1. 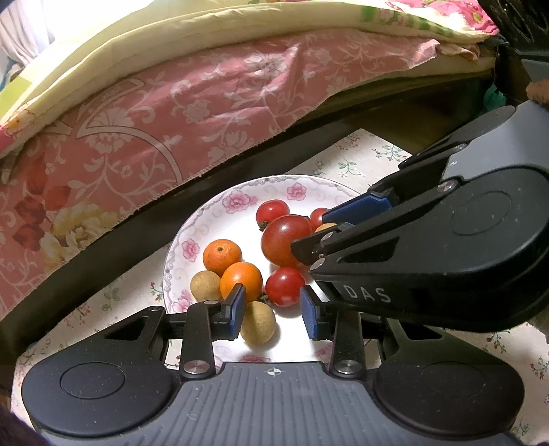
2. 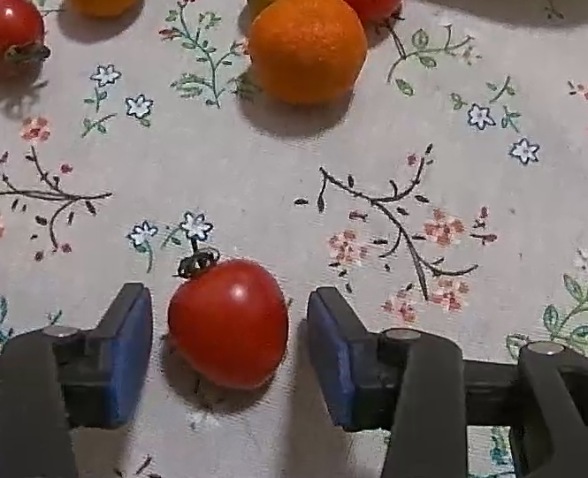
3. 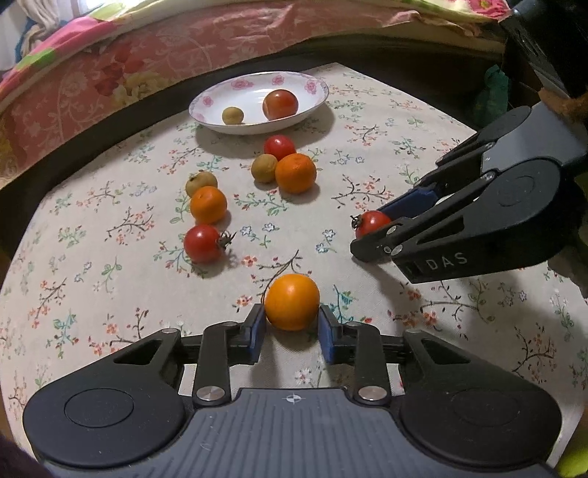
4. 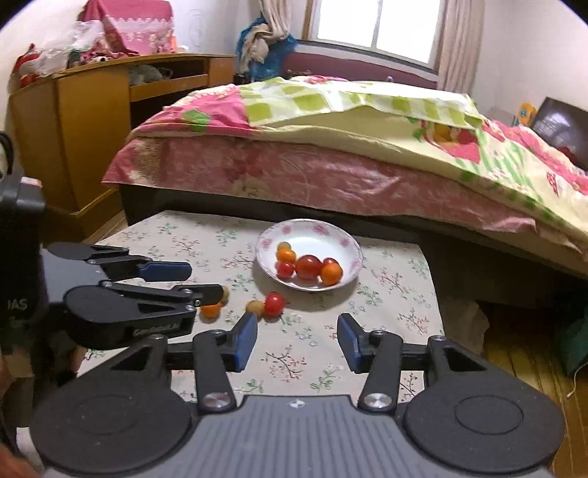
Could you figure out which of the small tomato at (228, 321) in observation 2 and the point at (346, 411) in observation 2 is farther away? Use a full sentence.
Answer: Looking at the small tomato at (228, 321) in observation 2 and the point at (346, 411) in observation 2, the one further back is the small tomato at (228, 321) in observation 2.
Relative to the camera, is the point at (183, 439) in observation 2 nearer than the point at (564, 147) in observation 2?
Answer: Yep
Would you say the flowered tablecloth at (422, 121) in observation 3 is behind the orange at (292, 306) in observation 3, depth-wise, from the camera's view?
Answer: Yep
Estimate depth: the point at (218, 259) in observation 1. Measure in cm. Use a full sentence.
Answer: The depth at the point at (218, 259) in observation 1 is 18.6 centimetres.
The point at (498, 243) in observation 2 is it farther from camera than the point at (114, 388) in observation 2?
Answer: Yep
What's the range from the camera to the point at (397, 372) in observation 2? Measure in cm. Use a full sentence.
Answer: The distance between the lens and the point at (397, 372) in observation 2 is 10.6 centimetres.
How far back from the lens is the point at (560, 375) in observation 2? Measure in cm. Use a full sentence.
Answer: Along the camera's viewing axis, the point at (560, 375) in observation 2 is 8.6 centimetres out.
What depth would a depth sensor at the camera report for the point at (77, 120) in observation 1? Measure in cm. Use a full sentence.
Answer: The distance between the lens and the point at (77, 120) in observation 1 is 15.0 centimetres.
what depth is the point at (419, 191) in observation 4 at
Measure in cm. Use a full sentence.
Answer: The distance between the lens and the point at (419, 191) in observation 4 is 46.2 centimetres.
